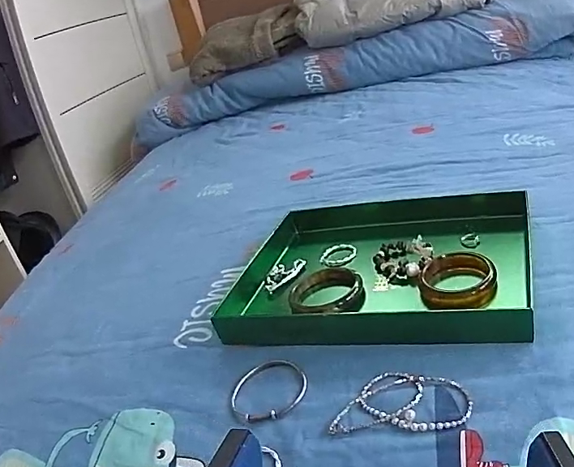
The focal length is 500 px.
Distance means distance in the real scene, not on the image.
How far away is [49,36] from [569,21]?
5.603 ft

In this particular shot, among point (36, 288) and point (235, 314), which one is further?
point (36, 288)

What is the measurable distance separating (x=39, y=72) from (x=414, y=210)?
1.50 metres

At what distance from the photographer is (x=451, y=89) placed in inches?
46.34

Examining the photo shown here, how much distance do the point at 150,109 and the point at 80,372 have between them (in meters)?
1.25

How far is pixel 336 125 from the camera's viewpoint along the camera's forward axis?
113.0cm

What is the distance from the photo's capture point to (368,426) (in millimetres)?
345

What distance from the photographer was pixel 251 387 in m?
0.43

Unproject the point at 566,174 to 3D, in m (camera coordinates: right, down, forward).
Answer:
(0.375, -0.091, 0.606)

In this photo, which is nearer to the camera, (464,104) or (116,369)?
(116,369)

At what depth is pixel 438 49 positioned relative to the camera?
1.34 m

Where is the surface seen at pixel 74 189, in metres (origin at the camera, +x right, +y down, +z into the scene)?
(-0.774, -0.177, 1.693)

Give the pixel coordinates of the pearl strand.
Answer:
[401, 404]

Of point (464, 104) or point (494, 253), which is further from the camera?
point (464, 104)

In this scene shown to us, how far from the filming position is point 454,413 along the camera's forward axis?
328 mm

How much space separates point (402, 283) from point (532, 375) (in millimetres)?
183

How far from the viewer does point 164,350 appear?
1.736 ft

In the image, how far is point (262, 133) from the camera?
4.123ft
